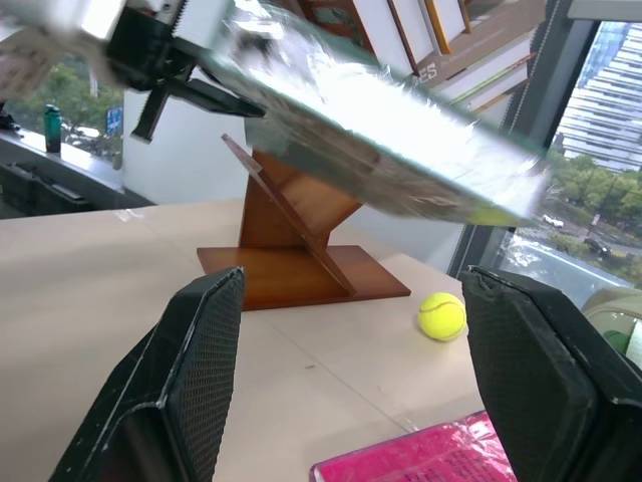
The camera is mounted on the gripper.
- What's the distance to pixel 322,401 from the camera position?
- 0.369 meters.
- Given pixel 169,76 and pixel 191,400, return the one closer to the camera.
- Pixel 191,400.
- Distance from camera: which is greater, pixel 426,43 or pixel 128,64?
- Pixel 426,43.
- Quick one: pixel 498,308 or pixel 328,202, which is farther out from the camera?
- Pixel 328,202.
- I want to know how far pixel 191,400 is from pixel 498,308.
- 0.061 meters.
